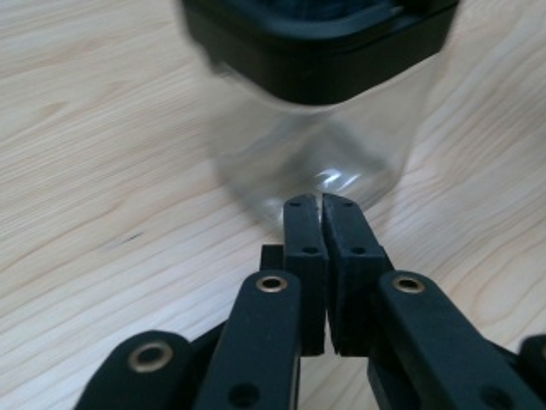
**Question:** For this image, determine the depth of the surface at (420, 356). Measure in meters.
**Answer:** 0.05 m

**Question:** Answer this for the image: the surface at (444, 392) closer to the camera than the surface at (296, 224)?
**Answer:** Yes

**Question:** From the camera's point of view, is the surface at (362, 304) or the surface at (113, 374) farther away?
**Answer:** The surface at (362, 304)

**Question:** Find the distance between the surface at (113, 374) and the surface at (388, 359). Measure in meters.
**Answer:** 0.05 m

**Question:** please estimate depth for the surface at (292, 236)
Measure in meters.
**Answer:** 0.09 m

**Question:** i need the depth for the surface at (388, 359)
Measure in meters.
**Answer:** 0.07 m

